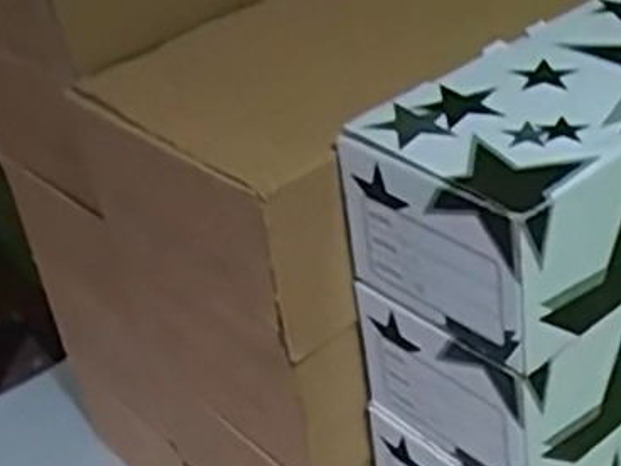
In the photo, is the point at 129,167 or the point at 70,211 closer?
the point at 129,167

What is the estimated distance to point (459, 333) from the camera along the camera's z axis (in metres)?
0.507

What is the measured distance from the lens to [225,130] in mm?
785

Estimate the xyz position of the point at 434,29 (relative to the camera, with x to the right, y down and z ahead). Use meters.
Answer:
(0.106, -0.174, 0.860)

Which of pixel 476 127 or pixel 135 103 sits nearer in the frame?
pixel 476 127

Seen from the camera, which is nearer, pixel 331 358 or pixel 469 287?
pixel 469 287

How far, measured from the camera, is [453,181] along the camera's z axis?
1.499 ft

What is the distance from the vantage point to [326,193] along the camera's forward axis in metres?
0.516

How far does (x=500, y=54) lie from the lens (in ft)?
1.815

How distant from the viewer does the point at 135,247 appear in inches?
34.40

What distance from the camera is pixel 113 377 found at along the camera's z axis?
96.8 centimetres

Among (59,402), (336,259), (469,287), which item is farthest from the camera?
(59,402)

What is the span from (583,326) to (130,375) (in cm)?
54.3

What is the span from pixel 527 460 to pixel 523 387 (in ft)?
0.168

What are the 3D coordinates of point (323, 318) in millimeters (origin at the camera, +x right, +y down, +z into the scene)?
(7, 47, 566)

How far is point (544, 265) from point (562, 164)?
0.047 meters

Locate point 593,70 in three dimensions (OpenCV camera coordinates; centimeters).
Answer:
(15.1, -8.7, 53.5)

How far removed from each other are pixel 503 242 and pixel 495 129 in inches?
2.80

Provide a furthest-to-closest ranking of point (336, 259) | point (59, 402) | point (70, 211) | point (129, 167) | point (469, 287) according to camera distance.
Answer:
point (59, 402)
point (70, 211)
point (129, 167)
point (336, 259)
point (469, 287)

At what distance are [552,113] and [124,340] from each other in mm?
551

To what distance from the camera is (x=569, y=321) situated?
49.1 centimetres

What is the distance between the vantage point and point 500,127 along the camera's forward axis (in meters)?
0.489

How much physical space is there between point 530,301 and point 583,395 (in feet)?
0.325
